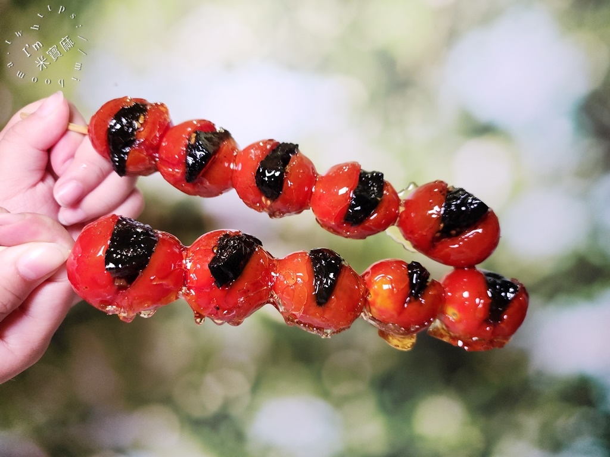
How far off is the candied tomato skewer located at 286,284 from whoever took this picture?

I'd estimate 18.1 cm.

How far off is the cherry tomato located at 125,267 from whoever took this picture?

I'd estimate 16.8 cm.

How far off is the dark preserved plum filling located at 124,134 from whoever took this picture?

I'd estimate 19.1 cm.

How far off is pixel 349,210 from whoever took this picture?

I'd estimate 18.7 cm.

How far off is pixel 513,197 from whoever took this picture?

I'd estimate 23.5 cm.

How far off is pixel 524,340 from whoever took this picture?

I'd estimate 24.1 cm.

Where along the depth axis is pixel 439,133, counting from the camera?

It's about 23.5 cm away.

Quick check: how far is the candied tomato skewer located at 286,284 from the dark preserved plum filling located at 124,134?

It comes to 7.8 cm.

